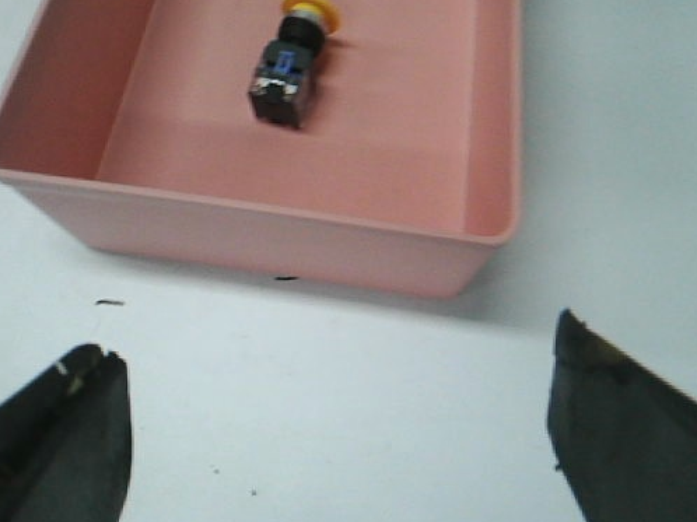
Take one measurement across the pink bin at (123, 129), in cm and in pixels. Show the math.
Physical size ≈ 23.8 cm
Edges: (6, 88), (519, 88)
Size in pixels = 519 - 6 = 513 px
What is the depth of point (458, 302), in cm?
37.7
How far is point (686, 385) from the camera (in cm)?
35.5
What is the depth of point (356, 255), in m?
0.325
